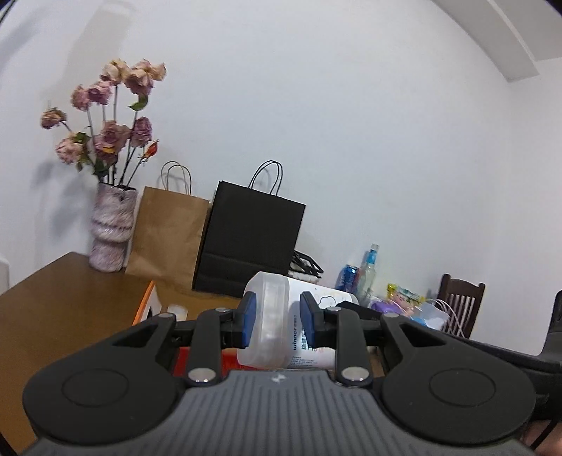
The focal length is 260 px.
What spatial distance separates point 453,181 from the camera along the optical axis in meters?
1.062

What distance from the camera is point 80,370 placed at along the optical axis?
1.91 inches

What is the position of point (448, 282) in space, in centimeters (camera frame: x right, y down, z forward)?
(77.1, 22.6, 100.8)

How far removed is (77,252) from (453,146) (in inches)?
64.21

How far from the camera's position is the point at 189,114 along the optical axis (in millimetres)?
722

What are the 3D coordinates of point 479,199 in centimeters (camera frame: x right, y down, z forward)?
(112.4, -19.3, 114.7)

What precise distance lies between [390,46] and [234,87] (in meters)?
0.739

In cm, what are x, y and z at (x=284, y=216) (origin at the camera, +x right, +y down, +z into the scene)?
(1.5, -4.9, 74.4)

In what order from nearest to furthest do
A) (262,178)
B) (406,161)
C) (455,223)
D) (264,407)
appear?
(264,407), (262,178), (406,161), (455,223)

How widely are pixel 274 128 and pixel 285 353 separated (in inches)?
30.83

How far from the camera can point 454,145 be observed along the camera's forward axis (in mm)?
1035

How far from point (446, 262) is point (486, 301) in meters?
0.588

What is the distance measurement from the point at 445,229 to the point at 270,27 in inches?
45.68

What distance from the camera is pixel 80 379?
45 millimetres

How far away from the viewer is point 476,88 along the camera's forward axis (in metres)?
1.059

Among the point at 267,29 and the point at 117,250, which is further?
the point at 267,29

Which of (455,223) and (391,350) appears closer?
(391,350)

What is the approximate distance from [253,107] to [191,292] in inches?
23.22

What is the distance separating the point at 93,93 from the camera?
416mm

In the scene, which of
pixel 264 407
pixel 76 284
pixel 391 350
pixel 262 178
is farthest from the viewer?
pixel 262 178

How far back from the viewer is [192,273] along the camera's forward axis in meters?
0.713

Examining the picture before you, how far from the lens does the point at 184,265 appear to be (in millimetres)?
709
